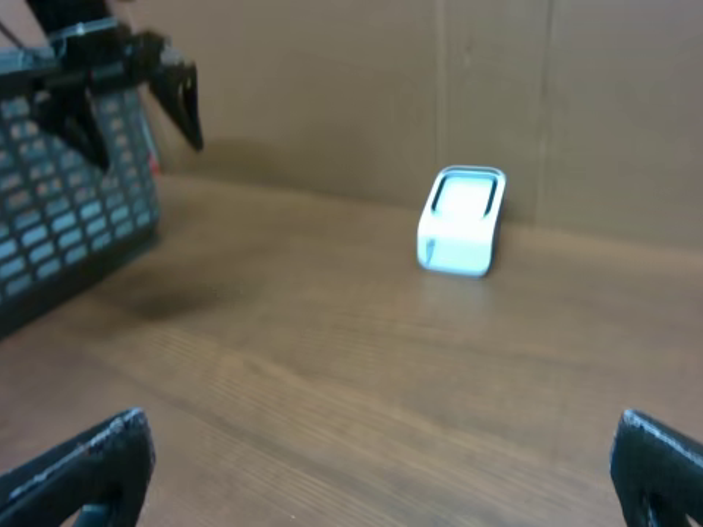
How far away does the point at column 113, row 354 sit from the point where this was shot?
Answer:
0.515 meters
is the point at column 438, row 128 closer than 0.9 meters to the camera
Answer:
yep
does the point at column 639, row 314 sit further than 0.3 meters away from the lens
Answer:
yep
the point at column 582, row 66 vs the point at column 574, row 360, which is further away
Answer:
the point at column 582, row 66
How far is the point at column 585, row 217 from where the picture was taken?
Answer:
0.610 meters
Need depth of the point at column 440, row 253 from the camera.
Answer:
0.564 meters
